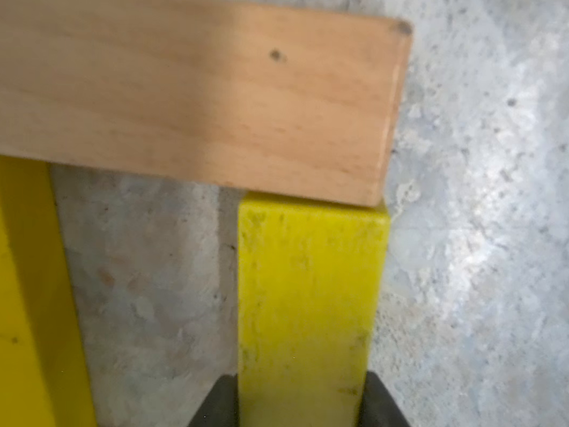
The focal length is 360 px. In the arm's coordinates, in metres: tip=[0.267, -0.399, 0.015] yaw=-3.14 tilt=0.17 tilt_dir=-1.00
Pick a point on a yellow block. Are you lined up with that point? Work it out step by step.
Yellow block: at (312, 249)
Where the gripper would land: (300, 384)
Error right in the image ≈ 0.003 m
Error up in the image ≈ 0.045 m
Image right, in the arm's axes = (cos(yaw), sin(yaw)) = (cos(-3.14), sin(-3.14)) = (-1.000, -0.002)
Image up, in the arm's axes = (-sin(yaw), cos(yaw)) = (0.002, -1.000)
Move = error right × image right + error up × image up = 0.003 × (-1.000, -0.002) + 0.045 × (0.002, -1.000) = (-0.003, -0.045) m
Target = tip + move = (0.267, -0.399) + (-0.003, -0.045) = (0.264, -0.444) m
Length of the move = √((-0.003)² + (-0.045)²) = 0.045 m
Lined up (within 0.02 m)? 0.045 ≥ 0.02, so no
